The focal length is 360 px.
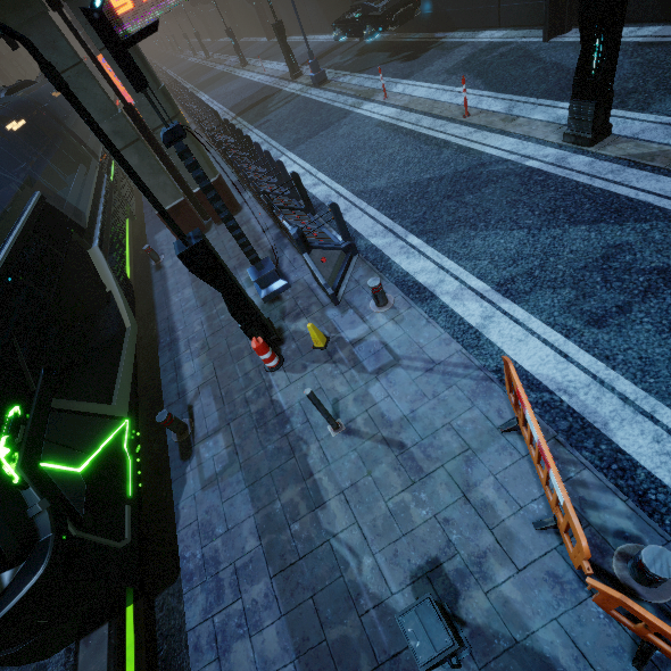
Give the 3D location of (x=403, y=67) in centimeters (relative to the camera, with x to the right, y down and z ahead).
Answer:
(265, -1059, 1443)

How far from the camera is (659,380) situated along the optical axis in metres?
4.32

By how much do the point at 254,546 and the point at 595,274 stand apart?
6.16 metres

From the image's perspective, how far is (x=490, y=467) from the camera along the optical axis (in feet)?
14.3

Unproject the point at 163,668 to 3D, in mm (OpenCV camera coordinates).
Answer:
(-2459, 4730, 5121)

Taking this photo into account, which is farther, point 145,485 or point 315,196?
point 315,196

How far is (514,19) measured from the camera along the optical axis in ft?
41.3

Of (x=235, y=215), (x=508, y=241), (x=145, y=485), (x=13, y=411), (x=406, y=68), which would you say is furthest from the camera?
(x=406, y=68)

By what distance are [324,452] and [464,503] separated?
76.2 inches

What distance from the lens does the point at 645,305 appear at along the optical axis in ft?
16.2

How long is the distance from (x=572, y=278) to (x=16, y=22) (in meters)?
11.7

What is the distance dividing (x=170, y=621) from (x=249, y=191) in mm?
11309

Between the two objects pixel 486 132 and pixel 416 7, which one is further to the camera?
pixel 416 7

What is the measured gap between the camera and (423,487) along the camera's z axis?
14.7ft

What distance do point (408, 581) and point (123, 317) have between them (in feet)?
25.1

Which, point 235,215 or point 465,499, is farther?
point 235,215

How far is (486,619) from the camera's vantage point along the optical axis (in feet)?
11.6

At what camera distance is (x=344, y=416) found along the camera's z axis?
5.47 meters

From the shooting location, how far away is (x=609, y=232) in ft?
19.3

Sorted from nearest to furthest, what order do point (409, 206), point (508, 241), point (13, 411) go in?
point (13, 411) → point (508, 241) → point (409, 206)

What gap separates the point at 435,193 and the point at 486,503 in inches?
258

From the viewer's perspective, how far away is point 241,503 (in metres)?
5.17

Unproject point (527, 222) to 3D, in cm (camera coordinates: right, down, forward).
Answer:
(345, -204, 667)
